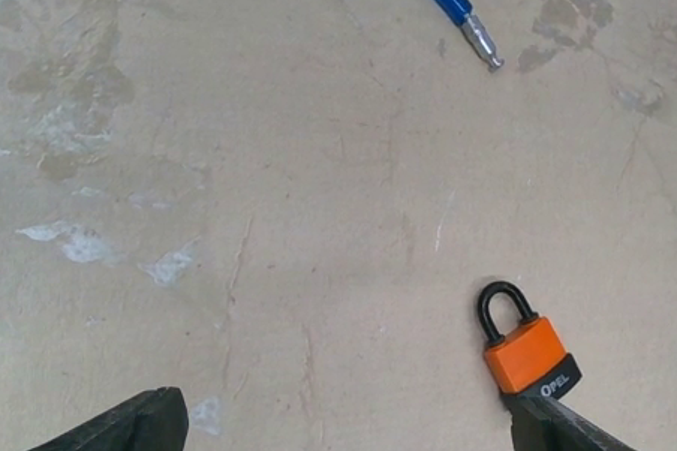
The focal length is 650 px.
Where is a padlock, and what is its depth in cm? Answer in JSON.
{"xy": [532, 366], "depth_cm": 34.9}
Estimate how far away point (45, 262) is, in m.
0.270
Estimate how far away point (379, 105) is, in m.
0.341
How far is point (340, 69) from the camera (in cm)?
33.2
